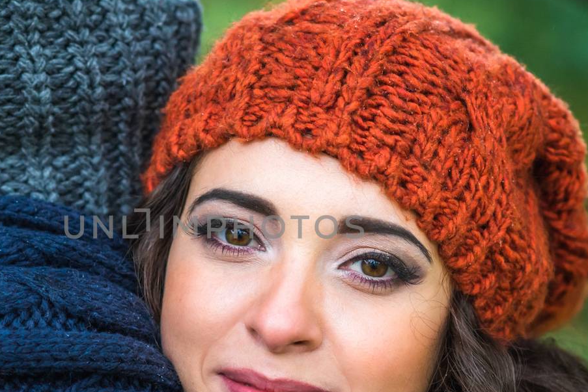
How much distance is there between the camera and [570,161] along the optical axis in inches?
103

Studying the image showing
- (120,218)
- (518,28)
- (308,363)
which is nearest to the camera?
(308,363)

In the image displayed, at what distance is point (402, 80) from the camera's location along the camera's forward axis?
229 cm

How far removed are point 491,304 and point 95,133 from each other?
1097mm

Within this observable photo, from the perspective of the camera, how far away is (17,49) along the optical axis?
237cm

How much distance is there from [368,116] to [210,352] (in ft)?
2.17

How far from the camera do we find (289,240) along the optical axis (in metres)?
2.19

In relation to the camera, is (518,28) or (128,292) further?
(518,28)

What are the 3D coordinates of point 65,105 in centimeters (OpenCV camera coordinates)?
(-58, -23, 243)

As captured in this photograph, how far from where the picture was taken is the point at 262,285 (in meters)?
2.20

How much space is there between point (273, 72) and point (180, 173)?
14.3 inches

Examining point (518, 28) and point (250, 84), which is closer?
point (250, 84)

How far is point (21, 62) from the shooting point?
7.78 feet

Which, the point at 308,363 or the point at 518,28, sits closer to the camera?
the point at 308,363

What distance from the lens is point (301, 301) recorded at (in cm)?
214

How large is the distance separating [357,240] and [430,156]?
253 mm

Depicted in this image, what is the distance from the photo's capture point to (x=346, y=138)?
2187mm

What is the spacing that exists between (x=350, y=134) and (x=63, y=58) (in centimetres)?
77

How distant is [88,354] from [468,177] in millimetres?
955

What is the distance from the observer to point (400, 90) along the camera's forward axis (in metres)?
2.27

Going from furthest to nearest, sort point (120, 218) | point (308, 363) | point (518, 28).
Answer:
point (518, 28)
point (120, 218)
point (308, 363)

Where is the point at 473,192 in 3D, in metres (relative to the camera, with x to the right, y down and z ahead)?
(0.41, -0.01, 2.26)

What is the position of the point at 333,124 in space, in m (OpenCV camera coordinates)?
(0.09, -0.16, 2.21)
